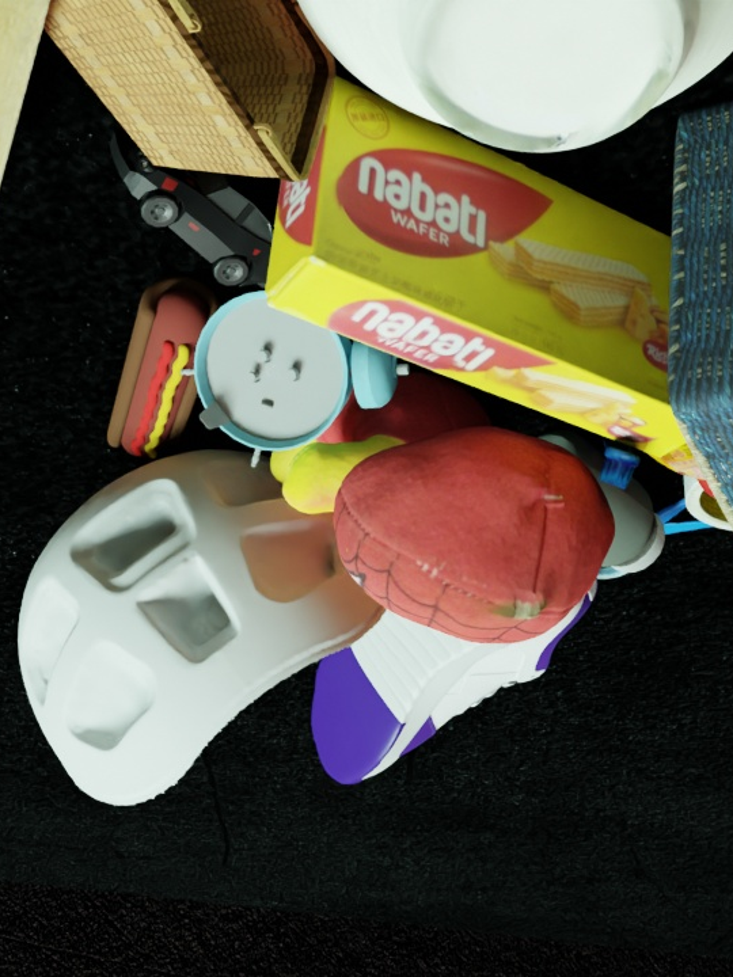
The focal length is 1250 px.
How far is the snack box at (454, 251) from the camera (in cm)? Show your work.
Endpoints: (272, 253), (690, 451)
Real span ≈ 19.5 cm
Span in the image = √((690 − 272)² + (451 − 253)²) = 463 px
Depth = focal length × real span / span in the image = 1250 × 19.5 / 463 = 52.6 cm
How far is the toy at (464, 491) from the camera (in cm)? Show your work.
Endpoints: (274, 458), (551, 627)
Real span ≈ 15.9 cm
Span in the image = √((551 − 274)² + (627 − 458)²) = 324 px
Depth = focal length × real span / span in the image = 1250 × 15.9 / 324 = 61.3 cm
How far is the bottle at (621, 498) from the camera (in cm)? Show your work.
Endpoints: (570, 432), (630, 574)
Real span ≈ 9.3 cm
Span in the image = √((630 − 570)² + (574 − 432)²) = 154 px
Depth = focal length × real span / span in the image = 1250 × 9.3 / 154 = 75.5 cm
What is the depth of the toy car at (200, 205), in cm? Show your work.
Endpoints: (109, 141), (267, 270)
Real span ≈ 8.6 cm
Span in the image = √((267 − 109)² + (270 − 141)²) = 204 px
Depth = focal length × real span / span in the image = 1250 × 8.6 / 204 = 52.7 cm
